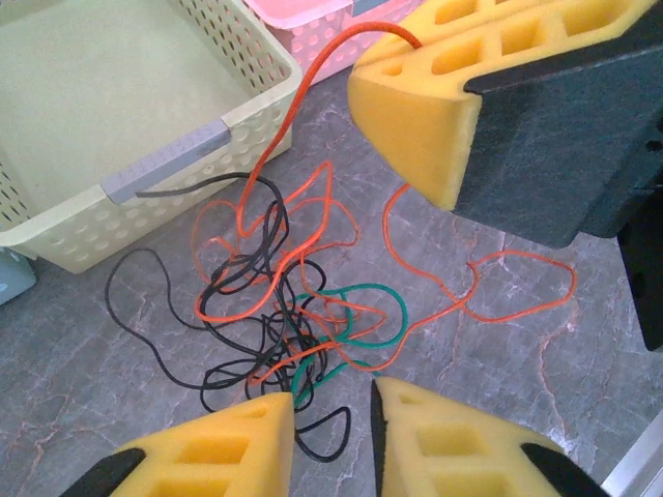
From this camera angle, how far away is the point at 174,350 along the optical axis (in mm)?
274

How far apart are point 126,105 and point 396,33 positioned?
32.2cm

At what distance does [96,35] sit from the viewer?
1.227ft

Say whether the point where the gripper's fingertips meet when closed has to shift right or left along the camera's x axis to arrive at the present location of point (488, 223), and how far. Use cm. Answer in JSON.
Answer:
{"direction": "right", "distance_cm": 4.1}

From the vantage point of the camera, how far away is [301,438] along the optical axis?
0.842 ft

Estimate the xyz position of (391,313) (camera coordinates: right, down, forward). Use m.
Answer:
(0.046, 0.045, 0.290)

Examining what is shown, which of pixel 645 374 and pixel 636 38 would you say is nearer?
pixel 636 38

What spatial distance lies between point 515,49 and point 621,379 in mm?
284

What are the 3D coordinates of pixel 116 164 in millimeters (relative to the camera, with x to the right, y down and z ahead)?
(-167, -68, 323)

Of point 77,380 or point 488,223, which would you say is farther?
point 77,380

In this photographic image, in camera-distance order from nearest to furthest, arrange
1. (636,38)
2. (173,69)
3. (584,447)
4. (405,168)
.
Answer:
(636,38)
(405,168)
(584,447)
(173,69)

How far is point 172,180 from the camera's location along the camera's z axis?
0.263m

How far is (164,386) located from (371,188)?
0.208m

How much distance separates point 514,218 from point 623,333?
0.261 m

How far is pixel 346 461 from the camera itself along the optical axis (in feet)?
0.829

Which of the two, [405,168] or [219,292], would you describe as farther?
[219,292]

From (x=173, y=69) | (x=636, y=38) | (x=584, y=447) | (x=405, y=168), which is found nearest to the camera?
(x=636, y=38)

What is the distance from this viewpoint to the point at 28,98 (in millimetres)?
343

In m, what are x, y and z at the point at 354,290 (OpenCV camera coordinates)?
(0.020, 0.030, 0.296)

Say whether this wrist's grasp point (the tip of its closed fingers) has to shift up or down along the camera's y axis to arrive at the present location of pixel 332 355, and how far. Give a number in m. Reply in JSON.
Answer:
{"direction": "down", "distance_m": 0.038}

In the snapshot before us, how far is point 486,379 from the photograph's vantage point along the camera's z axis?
275 millimetres

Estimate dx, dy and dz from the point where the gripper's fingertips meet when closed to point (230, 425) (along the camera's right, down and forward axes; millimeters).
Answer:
(-18, -4, -22)

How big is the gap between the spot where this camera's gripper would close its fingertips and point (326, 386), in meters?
0.185

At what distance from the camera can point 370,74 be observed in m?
0.098

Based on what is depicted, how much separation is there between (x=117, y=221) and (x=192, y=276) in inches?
2.46

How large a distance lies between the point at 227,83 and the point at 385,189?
0.560ft

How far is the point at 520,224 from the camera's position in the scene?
10.3 centimetres
